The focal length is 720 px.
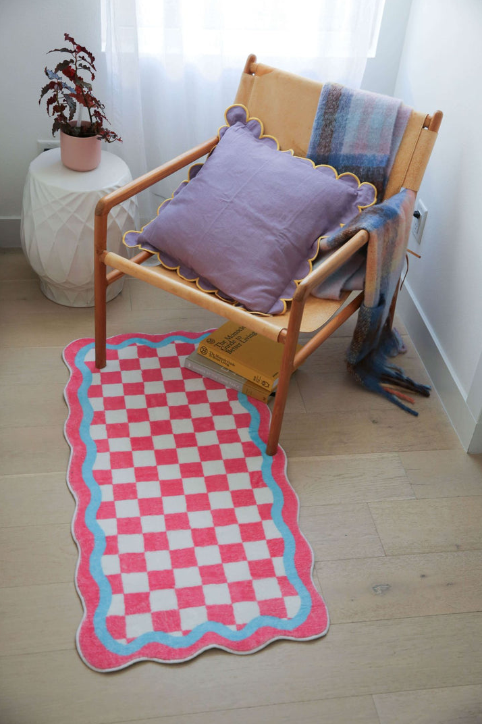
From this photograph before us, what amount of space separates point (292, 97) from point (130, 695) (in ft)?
4.97

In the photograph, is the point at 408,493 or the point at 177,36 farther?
the point at 177,36

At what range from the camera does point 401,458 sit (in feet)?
6.05

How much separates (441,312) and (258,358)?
0.55 m

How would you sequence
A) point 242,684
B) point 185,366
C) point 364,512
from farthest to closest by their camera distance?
point 185,366 → point 364,512 → point 242,684

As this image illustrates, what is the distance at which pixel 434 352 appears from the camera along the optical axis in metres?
2.08

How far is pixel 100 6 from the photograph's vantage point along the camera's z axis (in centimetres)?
207

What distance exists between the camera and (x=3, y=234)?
242 centimetres

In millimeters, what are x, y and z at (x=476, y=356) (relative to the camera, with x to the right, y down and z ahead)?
(607, -15, 1848)

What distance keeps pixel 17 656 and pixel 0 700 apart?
8 cm

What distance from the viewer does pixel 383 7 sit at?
86.0 inches

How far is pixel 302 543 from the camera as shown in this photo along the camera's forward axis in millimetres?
1610

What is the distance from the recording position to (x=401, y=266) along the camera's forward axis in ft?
6.30

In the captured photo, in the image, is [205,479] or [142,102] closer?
[205,479]

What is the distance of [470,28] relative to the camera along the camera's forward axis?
1.85 metres

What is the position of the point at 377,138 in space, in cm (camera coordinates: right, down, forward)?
(35, -58, 187)

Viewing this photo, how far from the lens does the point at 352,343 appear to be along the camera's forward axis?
6.48 feet

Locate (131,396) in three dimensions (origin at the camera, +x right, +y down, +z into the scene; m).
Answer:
(-0.29, 0.09, 1.92)

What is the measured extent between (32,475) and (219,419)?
1.61 ft

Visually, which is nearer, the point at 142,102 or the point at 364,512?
the point at 364,512

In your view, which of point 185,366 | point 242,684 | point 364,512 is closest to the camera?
point 242,684

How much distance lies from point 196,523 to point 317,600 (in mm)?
320

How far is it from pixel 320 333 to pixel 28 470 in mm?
786
